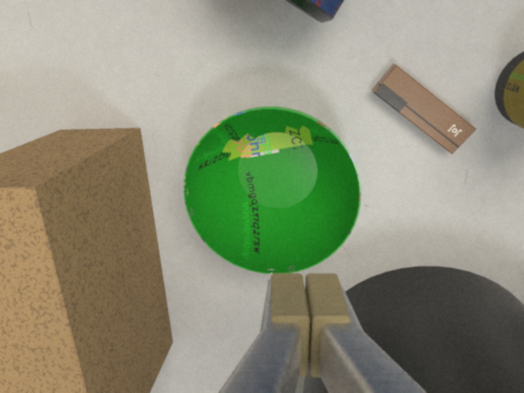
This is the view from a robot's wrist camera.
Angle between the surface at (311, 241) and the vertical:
24 degrees
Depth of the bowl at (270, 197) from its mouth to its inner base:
2.0 in
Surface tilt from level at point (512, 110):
90 degrees
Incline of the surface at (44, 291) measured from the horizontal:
0 degrees
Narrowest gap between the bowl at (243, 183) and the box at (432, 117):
1.6 in
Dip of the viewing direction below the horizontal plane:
68 degrees
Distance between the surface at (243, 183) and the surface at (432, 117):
5.4 in
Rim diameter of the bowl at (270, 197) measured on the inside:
4.2 in
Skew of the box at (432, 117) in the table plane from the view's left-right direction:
36 degrees
